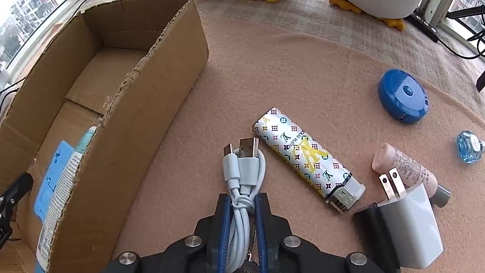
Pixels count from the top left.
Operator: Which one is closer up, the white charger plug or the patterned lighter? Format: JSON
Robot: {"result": "white charger plug"}
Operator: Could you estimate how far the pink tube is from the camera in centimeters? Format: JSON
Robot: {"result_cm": 10.7}
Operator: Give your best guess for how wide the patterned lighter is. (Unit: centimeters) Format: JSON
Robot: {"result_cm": 2.3}
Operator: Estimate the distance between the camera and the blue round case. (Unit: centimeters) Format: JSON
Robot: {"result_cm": 13.3}
